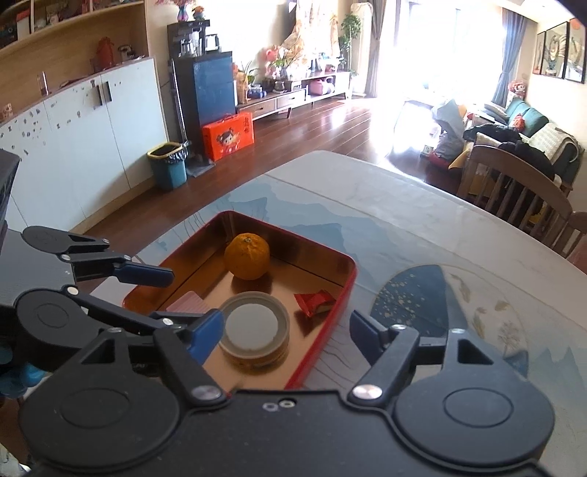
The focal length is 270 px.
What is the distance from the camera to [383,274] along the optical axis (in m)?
0.347

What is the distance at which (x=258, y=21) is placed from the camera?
217.6 cm

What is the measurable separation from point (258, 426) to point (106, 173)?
78.86 inches

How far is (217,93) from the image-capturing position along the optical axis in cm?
194.7

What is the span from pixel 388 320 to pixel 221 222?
23.8cm

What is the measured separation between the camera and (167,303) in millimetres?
298

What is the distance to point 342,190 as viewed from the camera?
48.8 cm

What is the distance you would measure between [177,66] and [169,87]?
19.5 cm

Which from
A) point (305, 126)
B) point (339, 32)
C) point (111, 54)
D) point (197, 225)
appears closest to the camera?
point (197, 225)

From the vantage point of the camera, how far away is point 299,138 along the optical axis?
101.50 inches

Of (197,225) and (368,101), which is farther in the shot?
(368,101)

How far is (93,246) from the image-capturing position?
177 mm

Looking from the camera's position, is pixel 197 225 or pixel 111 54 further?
pixel 111 54

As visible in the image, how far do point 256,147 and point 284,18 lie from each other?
187.5cm

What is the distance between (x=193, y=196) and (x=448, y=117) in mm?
2153

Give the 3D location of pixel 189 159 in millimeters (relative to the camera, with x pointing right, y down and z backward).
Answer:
(-809, -760, -2062)

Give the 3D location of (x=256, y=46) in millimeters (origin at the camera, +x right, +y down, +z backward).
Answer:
(-345, -2239, -2367)

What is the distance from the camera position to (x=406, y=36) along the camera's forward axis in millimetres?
3129

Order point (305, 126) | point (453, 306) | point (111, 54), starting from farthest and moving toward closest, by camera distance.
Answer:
point (305, 126) > point (111, 54) > point (453, 306)

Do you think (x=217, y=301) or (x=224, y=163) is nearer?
(x=217, y=301)

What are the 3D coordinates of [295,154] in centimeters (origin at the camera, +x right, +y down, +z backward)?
(6.5, -85.7, -231.4)

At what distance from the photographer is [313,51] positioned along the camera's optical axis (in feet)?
9.697

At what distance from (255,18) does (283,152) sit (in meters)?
1.652
